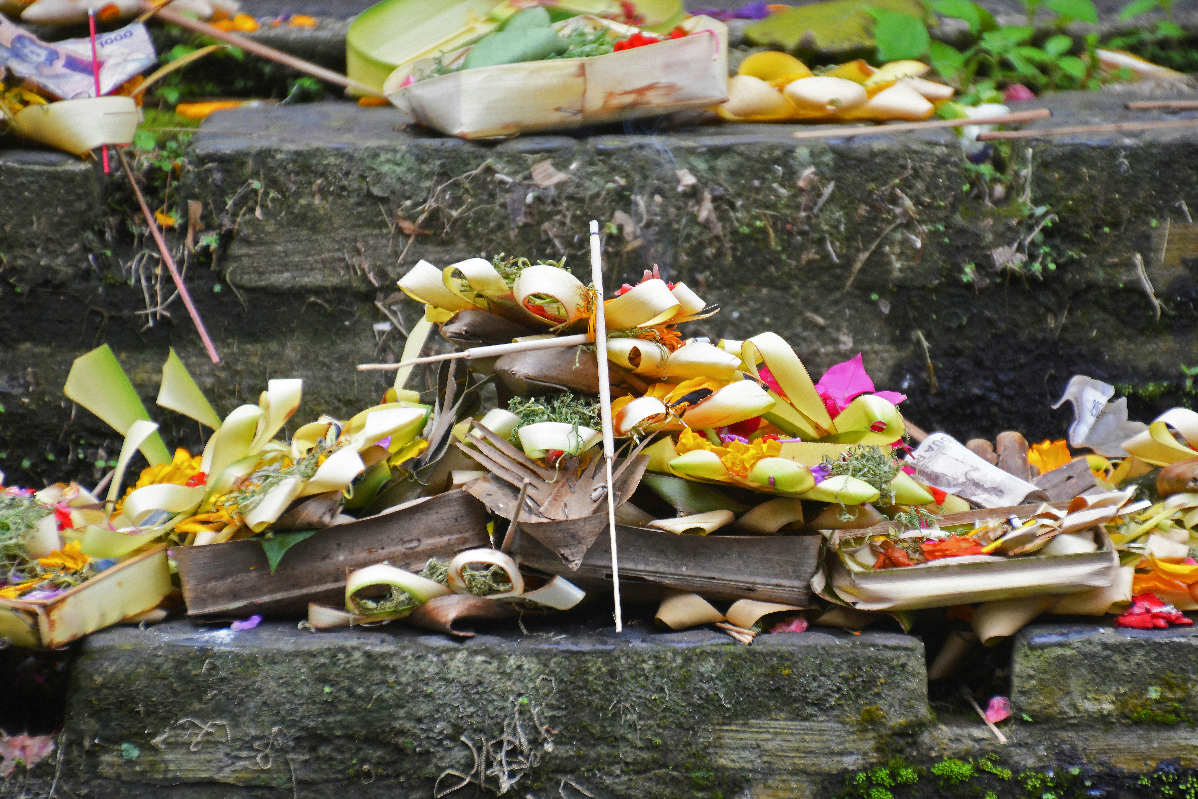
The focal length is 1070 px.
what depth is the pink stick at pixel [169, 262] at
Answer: about 67.4 cm
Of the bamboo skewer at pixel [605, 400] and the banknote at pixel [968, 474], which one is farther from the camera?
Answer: the banknote
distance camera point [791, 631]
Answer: about 50.4 cm
